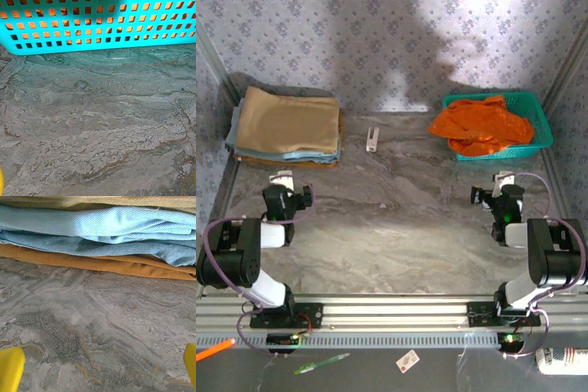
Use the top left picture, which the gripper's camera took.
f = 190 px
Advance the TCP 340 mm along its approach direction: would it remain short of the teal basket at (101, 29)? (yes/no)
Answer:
no
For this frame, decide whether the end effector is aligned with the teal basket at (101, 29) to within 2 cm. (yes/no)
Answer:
no
